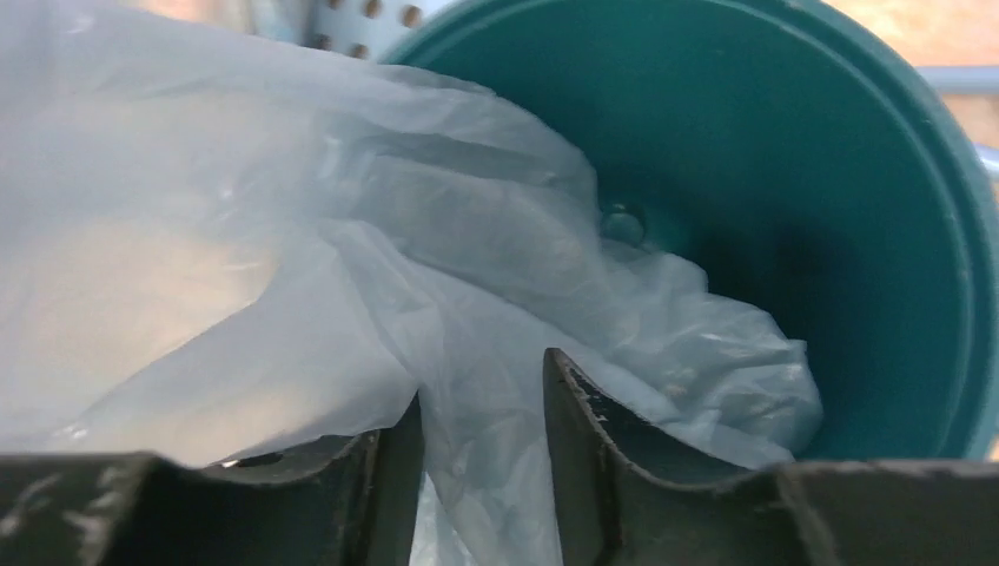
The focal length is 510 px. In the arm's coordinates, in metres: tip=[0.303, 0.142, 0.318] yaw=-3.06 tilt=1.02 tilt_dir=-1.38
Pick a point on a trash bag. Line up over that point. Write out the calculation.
Trash bag: at (303, 247)
Spot straight below the gripper: (494, 357)
Gap right in the picture ≈ -0.060 m
Gap up in the picture ≈ 0.034 m
Picture right, in the arm's axes = (cos(yaw), sin(yaw)) = (cos(-3.06), sin(-3.06)) = (-0.997, -0.082)
Picture up, in the arm's axes = (-sin(yaw), cos(yaw)) = (0.082, -0.997)
Move = gap right · picture right + gap up · picture up = -0.060 · (-0.997, -0.082) + 0.034 · (0.082, -0.997) = (0.063, -0.029) m
Target = tip + move = (0.303, 0.142) + (0.063, -0.029) = (0.366, 0.113) m
Length of the move = √(0.063² + (-0.029)²) = 0.069 m
Lined up to begin with (within 0.02 m)? 0.069 ≥ 0.02, so no
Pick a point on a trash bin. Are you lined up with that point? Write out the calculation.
Trash bin: at (775, 144)
Spot straight below the gripper: (494, 357)
Gap right in the picture ≈ 0.114 m
Gap up in the picture ≈ 0.094 m
Picture right, in the arm's axes = (cos(yaw), sin(yaw)) = (cos(-3.06), sin(-3.06)) = (-0.997, -0.082)
Picture up, in the arm's axes = (-sin(yaw), cos(yaw)) = (0.082, -0.997)
Move = gap right · picture right + gap up · picture up = 0.114 · (-0.997, -0.082) + 0.094 · (0.082, -0.997) = (-0.106, -0.103) m
Target = tip + move = (0.303, 0.142) + (-0.106, -0.103) = (0.197, 0.039) m
Length of the move = √((-0.106)² + (-0.103)²) = 0.148 m
Lined up (within 0.02 m)? 0.148 ≥ 0.02, so no
